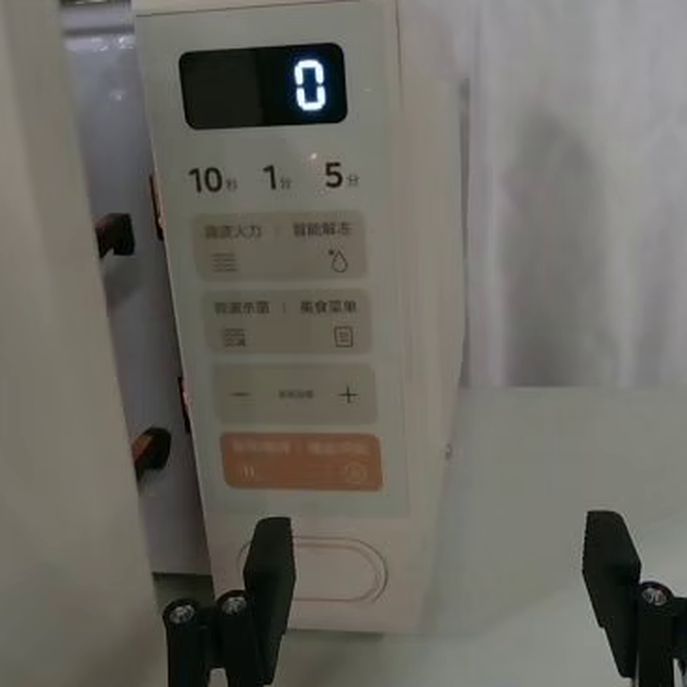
Input: Determine the length of the orange key. (Unit: millimeters)
Output: approximately 57 millimeters
Input: Report the point-to-point distance between the orange key near (301, 460) and the button near (316, 568). (Unit: millimeters)
Output: approximately 46 millimeters
